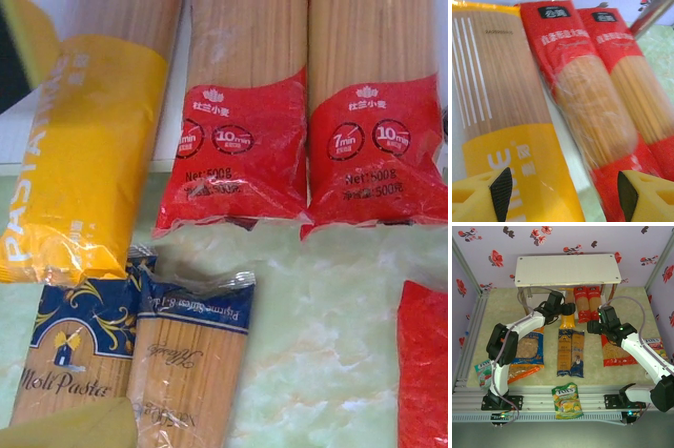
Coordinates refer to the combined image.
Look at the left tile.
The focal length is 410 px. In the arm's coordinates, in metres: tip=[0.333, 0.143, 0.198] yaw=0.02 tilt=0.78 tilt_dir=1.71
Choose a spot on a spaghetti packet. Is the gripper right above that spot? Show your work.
Spaghetti packet: pixel (188, 368)
Going straight down, the gripper lands at: (328, 401)
Error right in the picture ≈ -0.084 m
Error up in the picture ≈ 0.021 m
Picture right, in the arm's axes = (cos(yaw), sin(yaw)) = (cos(0.02), sin(0.02)) = (1.000, 0.020)
Picture up, in the arm's axes = (-sin(yaw), cos(yaw)) = (-0.020, 1.000)
Move = error right × picture right + error up × picture up = -0.084 × (1.000, 0.020) + 0.021 × (-0.020, 1.000) = (-0.084, 0.019) m
Goal = tip + move = (0.333, 0.143) + (-0.084, 0.019) = (0.249, 0.162) m
Length of the move = √((-0.084)² + 0.019²) = 0.086 m
Lined up (within 0.02 m)? 0.086 ≥ 0.02, so no
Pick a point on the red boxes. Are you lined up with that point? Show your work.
Red boxes: pixel (371, 126)
Going straight down, the gripper lands at: (328, 401)
Error right in the picture ≈ 0.034 m
Error up in the picture ≈ 0.125 m
Picture right, in the arm's axes = (cos(yaw), sin(yaw)) = (cos(0.02), sin(0.02)) = (1.000, 0.020)
Picture up, in the arm's axes = (-sin(yaw), cos(yaw)) = (-0.020, 1.000)
Move = error right × picture right + error up × picture up = 0.034 × (1.000, 0.020) + 0.125 × (-0.020, 1.000) = (0.032, 0.126) m
Goal = tip + move = (0.333, 0.143) + (0.032, 0.126) = (0.365, 0.269) m
Length of the move = √(0.032² + 0.126²) = 0.130 m
Lined up (within 0.02 m)? 0.130 ≥ 0.02, so no
